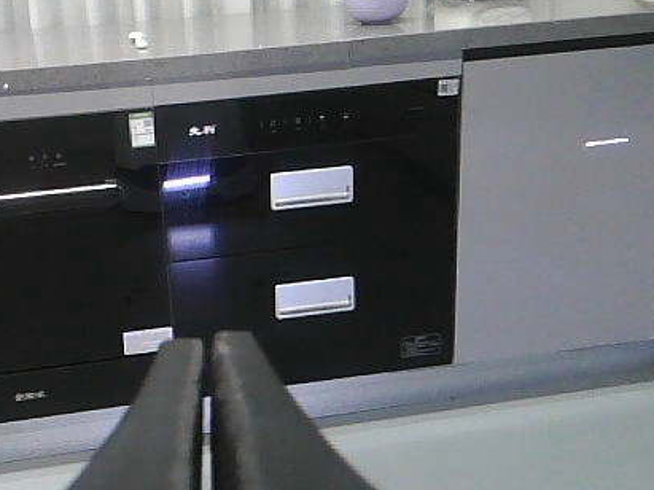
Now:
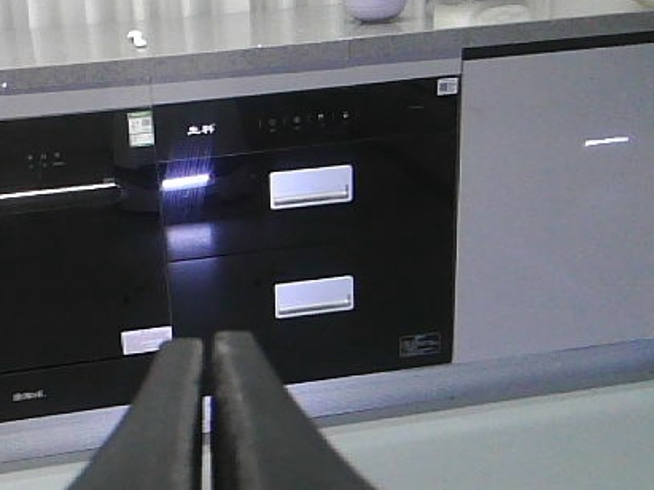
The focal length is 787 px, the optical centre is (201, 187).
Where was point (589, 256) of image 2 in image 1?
[590, 257]
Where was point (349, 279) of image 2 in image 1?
[350, 279]
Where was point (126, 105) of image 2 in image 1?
[127, 106]
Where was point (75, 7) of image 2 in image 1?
[76, 8]
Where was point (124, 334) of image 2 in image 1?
[126, 335]
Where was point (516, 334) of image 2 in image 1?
[517, 335]
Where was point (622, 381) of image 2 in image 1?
[623, 381]
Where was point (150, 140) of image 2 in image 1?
[151, 141]
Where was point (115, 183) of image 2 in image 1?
[116, 184]
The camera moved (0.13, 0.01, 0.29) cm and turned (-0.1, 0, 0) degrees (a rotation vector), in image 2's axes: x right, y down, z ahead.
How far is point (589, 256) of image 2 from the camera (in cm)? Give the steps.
Match in image 1: (590, 257)
Lens distortion: small
Without the rotation = (590, 257) rotated by (0.1, 0, 0) degrees = (590, 256)
Parallax in x = 590 - 589 = 1 px, too small to triangulate
Estimated depth: about 163.2 cm
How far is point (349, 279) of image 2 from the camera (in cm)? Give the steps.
Match in image 1: (350, 279)
Lens distortion: small
Without the rotation = (350, 279) rotated by (0.1, 0, 0) degrees = (350, 278)
Parallax in x = 350 - 349 = 1 px, too small to triangulate
Estimated depth: about 157.2 cm
